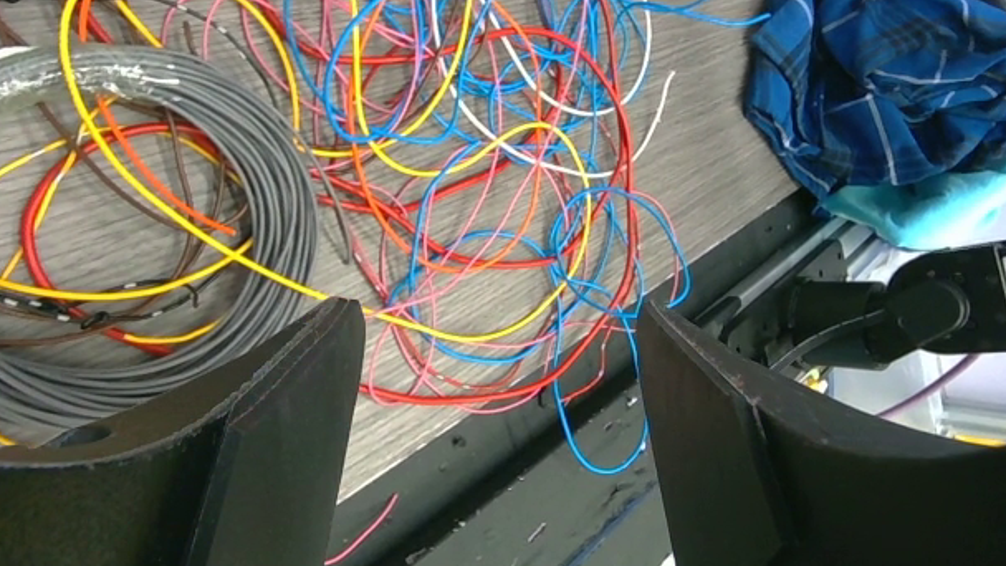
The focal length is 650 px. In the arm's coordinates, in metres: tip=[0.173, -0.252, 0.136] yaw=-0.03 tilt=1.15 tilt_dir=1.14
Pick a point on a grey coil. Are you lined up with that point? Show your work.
Grey coil: pixel (27, 391)
Going straight down, the gripper lands at: (284, 317)
Gap right in the picture ~ -0.077 m
Gap up in the picture ~ -0.019 m
Picture right, in the arm's axes = (cos(yaw), sin(yaw)) = (cos(-0.03), sin(-0.03)) = (1.000, -0.030)
Picture up, in the arm's axes = (-sin(yaw), cos(yaw)) = (0.030, 1.000)
Move = gap right * picture right + gap up * picture up = -0.077 * (1.000, -0.030) + (-0.019) * (0.030, 1.000) = (-0.078, -0.017) m
Target = tip + move = (0.173, -0.252) + (-0.078, -0.017) = (0.095, -0.269) m
Length of the move = sqrt((-0.078)**2 + (-0.017)**2) = 0.080 m
Lined up (within 0.02 m)? 0.080 >= 0.02, so no
